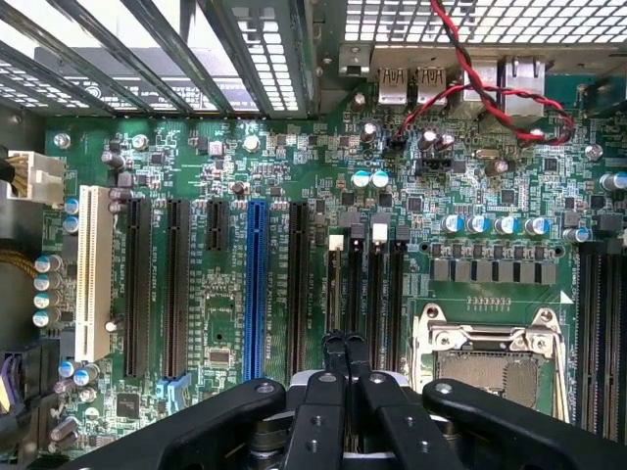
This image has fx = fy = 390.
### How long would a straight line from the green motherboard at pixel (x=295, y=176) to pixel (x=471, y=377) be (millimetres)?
133 millimetres

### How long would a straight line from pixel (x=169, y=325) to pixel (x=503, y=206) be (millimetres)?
176 millimetres

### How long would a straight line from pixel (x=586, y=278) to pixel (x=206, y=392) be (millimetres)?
199 millimetres

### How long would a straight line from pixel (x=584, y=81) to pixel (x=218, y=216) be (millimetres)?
186 millimetres

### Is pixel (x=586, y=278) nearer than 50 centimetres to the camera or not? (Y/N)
Y

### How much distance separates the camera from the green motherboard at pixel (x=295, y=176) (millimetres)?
196 millimetres

